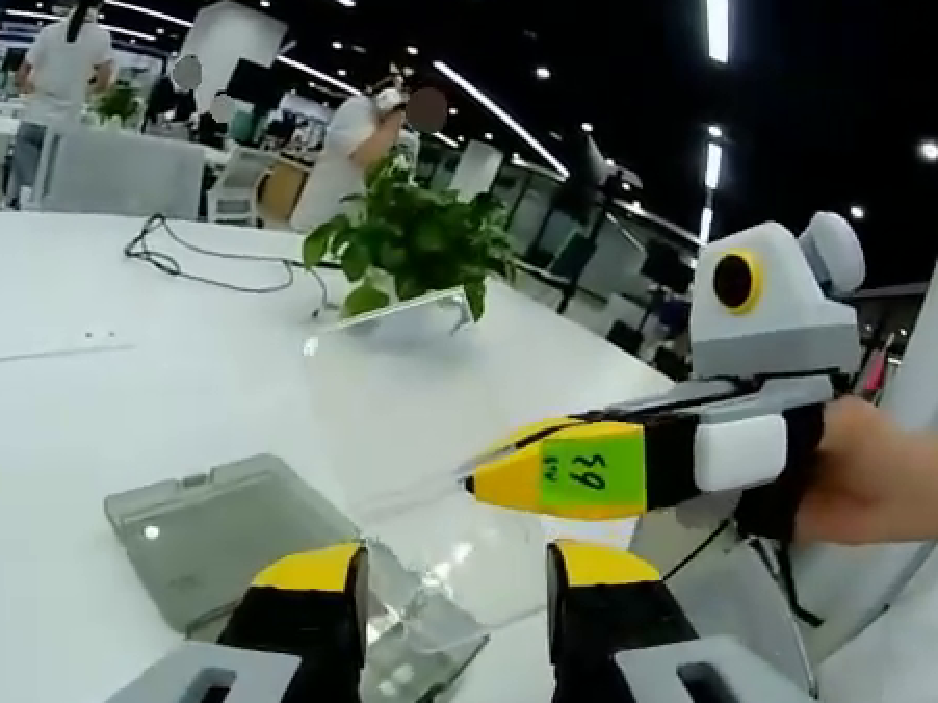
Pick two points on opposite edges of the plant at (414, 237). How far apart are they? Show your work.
Physical span ~ 32.0 cm
Edges: (311, 234), (508, 240)
Span in the image = sqrt((508 - 311)**2 + (240 - 234)**2) = 197 px
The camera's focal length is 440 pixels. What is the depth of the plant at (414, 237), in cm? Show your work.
Depth = focal length * physical span / span in the image = 440 * 32.0 / 197 = 71.5 cm
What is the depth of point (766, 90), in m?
2.30
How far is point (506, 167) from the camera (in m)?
5.27
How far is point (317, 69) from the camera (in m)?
4.71
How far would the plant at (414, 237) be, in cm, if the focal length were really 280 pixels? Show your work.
Depth = focal length * physical span / span in the image = 280 * 32.0 / 197 = 45.5 cm
